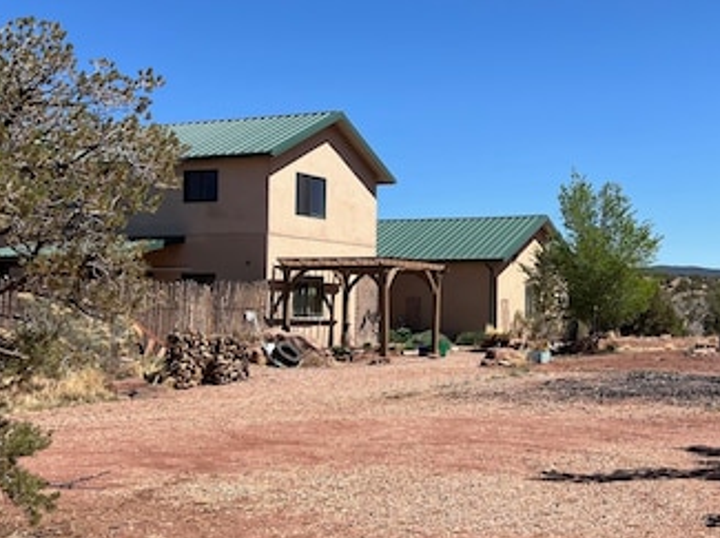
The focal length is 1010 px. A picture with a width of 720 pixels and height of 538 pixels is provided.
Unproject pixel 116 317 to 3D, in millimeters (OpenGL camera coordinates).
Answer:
(-1631, -331, -7010)

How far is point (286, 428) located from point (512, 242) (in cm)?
2452

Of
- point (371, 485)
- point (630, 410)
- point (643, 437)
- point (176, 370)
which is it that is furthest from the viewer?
point (176, 370)

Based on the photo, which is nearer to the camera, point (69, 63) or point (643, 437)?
point (69, 63)

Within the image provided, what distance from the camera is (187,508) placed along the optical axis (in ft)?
28.9

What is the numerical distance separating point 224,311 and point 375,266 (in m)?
4.60

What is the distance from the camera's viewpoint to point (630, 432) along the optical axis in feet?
44.9

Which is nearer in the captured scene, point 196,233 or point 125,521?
point 125,521

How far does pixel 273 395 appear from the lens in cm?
1932

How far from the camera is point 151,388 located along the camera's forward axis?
20.3 m

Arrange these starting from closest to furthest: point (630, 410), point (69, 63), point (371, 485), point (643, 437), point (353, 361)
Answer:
point (69, 63)
point (371, 485)
point (643, 437)
point (630, 410)
point (353, 361)

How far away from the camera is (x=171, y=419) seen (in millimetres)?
15562

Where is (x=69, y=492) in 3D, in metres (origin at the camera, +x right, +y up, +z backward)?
(-2.64, -2.06, -9.56)

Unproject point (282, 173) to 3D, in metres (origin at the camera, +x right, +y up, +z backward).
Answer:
(-2.22, 2.76, -29.72)

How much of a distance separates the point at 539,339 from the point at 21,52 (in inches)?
1181

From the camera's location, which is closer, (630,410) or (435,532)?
(435,532)

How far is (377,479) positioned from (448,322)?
1118 inches

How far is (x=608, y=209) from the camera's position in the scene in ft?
109

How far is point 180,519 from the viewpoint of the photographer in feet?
27.5

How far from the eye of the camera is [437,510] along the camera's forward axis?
28.0 ft

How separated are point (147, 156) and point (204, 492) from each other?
3677 millimetres

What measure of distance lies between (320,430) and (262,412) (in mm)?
2528

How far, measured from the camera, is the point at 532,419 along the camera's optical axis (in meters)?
15.2
